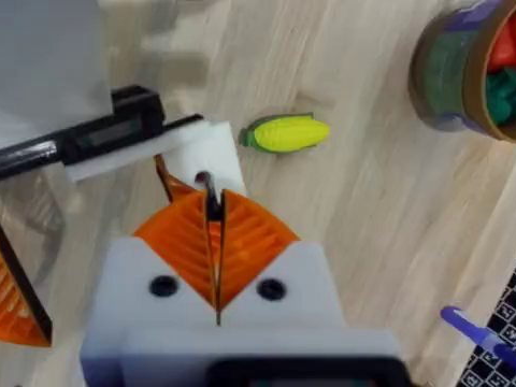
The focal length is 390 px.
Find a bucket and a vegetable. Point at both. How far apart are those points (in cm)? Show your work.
Bucket: pixel (445, 80), depth ~ 38.3 cm
Vegetable: pixel (286, 133), depth ~ 38.1 cm
Gap in the image plane ~ 16.5 cm
Depth gap = 38.3 - 38.1 = 0.2 cm
Straight-line distance = sqrt(gap in the image plane**2 + depth gap**2) = sqrt(16.5**2 + 0.2**2) = 16.5 cm
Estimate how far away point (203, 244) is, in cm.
16.9
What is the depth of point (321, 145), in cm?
42.7
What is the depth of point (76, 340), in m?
0.421
